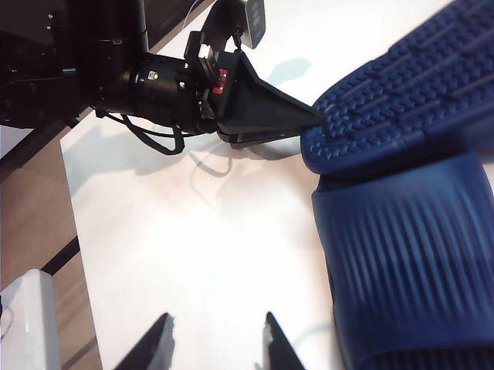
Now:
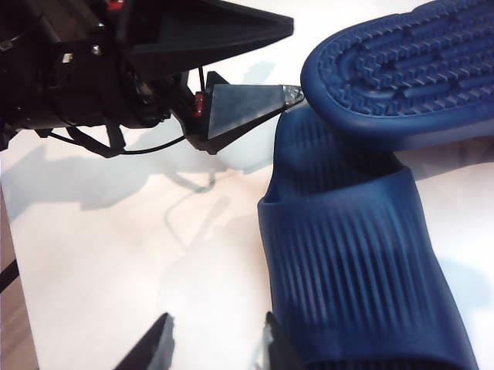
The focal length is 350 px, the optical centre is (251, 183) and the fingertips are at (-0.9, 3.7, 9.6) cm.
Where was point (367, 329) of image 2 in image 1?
[442, 317]
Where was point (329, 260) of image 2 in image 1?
[398, 248]
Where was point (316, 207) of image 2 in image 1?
[380, 193]
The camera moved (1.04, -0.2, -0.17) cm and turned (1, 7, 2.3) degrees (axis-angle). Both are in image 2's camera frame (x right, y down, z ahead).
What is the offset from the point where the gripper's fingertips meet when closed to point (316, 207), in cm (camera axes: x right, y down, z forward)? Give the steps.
Match in image 1: (380, 193)
Lens distortion: small
With the camera's turn undone = (380, 193) rotated by (-1, -7, -2.3) degrees = (334, 194)
Parallax in x = 334 - 316 = 18 px
Pixels from centre = 334 - 251 = 83 px
Depth = (focal length * move right - pixels from centre * move ahead) / parallax = (350 * 1.04 - 83 * (-0.17)) / 18 = (364 - (-14.11)) / 18 = 378.11 / 18 = 21.0 cm
Right of the camera = (x - centre x) * depth / focal length = (316 - 251) * 21.0 / 350 = 3.9 cm
Down from the camera = (y - centre y) * depth / focal length = (207 - 183) * 21.0 / 350 = 1.4 cm
From the fingertips = (right, down, depth) - fingertips = (3.9, 1.4, 21.0) - (-0.9, 3.7, 9.6) = (4.8, -2.3, 11.4) cm
Between the fingers? no
